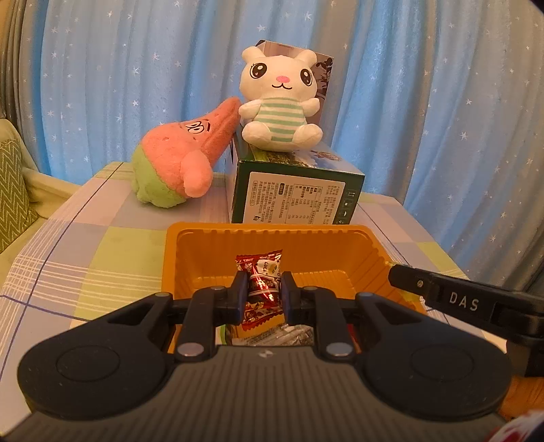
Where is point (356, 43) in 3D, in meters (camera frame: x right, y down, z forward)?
(0.230, -0.432, 0.502)

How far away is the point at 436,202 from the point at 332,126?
462 millimetres

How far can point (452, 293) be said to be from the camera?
101 mm

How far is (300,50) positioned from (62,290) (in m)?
0.51

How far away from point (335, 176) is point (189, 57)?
1.808 feet

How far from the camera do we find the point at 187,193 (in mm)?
367

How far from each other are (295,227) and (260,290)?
17.8 centimetres

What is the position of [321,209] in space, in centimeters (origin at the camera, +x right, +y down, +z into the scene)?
(9.0, -0.8, 39.9)

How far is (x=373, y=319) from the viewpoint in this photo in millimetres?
73

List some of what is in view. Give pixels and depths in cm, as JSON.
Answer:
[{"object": "red snack packet", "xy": [260, 285], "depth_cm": 14.6}, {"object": "orange tray", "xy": [190, 257], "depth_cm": 28.6}]

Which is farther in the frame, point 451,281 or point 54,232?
point 54,232

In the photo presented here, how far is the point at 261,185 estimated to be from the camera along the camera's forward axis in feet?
1.18

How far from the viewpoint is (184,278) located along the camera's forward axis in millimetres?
256

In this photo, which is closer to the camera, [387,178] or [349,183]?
[349,183]

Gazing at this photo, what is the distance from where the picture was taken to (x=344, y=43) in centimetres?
47.8

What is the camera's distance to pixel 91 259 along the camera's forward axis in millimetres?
284

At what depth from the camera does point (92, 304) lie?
0.761 ft

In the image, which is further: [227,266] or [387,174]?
[387,174]
